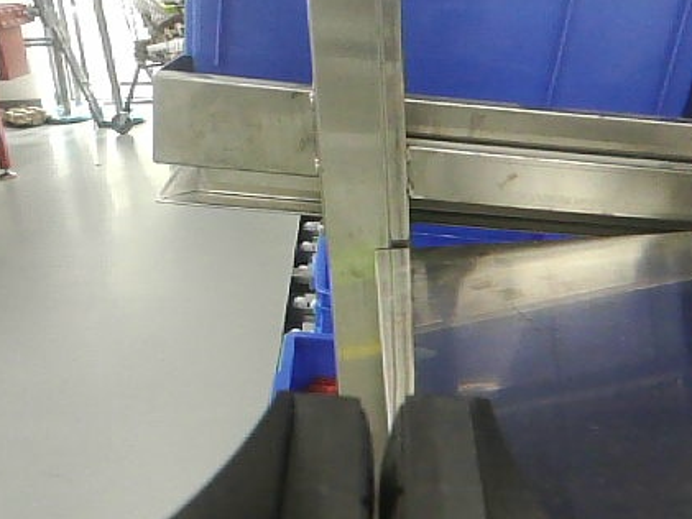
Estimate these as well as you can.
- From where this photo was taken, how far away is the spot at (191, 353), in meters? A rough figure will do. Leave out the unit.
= 2.0
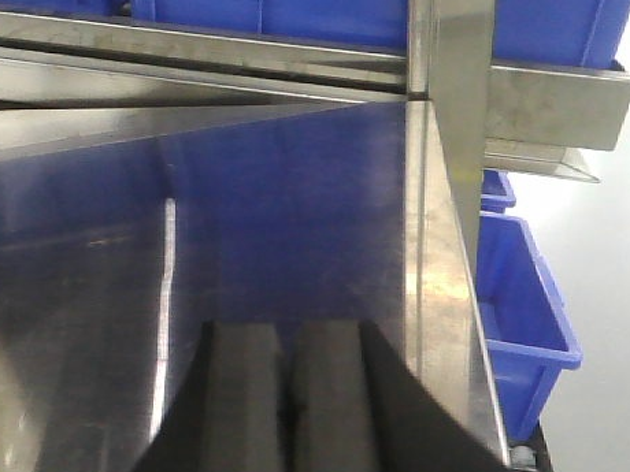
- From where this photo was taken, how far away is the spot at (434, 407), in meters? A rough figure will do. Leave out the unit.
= 0.1
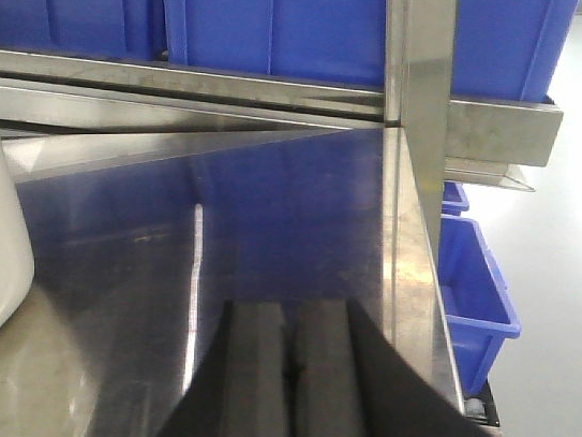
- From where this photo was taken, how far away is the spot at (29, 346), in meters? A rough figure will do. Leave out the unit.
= 0.3
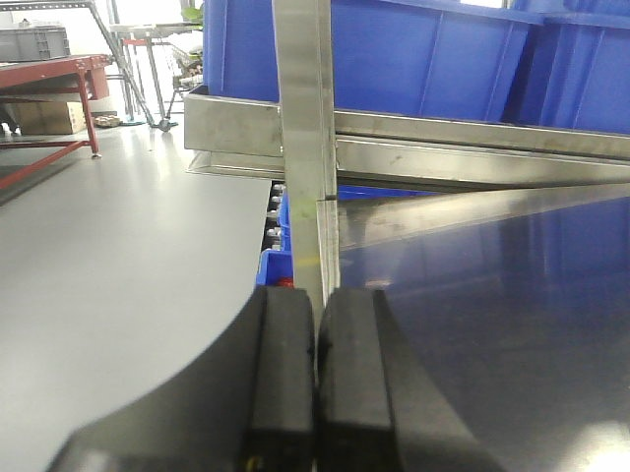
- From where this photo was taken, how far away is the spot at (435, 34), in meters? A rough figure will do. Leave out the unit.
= 0.7
